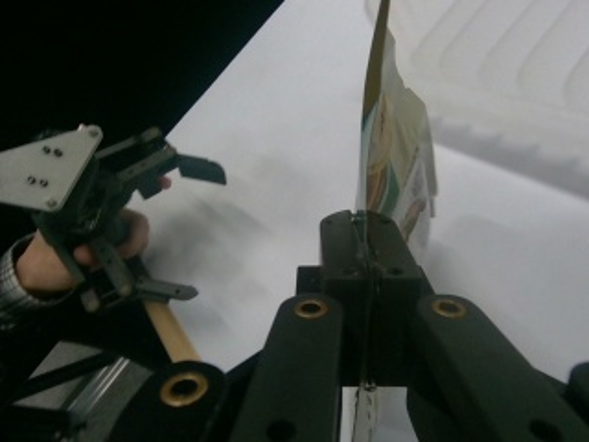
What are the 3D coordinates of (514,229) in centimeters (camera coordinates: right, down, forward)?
(12.8, 0.5, 22.5)

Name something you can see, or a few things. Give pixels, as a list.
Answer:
- pouch (392, 164)

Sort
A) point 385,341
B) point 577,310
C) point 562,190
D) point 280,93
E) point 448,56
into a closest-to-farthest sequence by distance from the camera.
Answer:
point 385,341 < point 577,310 < point 562,190 < point 448,56 < point 280,93

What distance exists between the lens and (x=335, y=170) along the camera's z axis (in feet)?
1.087

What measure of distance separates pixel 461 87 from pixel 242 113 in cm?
26.6

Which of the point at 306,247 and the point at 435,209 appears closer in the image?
the point at 435,209

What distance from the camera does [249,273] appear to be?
1.092ft

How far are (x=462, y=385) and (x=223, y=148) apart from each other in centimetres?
41.5

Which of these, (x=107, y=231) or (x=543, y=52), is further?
(x=107, y=231)

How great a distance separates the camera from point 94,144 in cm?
27.2

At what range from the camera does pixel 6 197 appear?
0.249 metres

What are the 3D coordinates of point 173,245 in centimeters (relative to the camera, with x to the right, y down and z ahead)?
(-11.9, 2.5, 40.7)

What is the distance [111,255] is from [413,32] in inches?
10.61

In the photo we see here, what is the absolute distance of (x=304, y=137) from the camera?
0.374 m

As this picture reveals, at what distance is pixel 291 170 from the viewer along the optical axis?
36.2 cm

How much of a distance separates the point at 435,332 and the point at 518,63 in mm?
245

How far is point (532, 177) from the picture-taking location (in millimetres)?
232

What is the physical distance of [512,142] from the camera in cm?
25.0
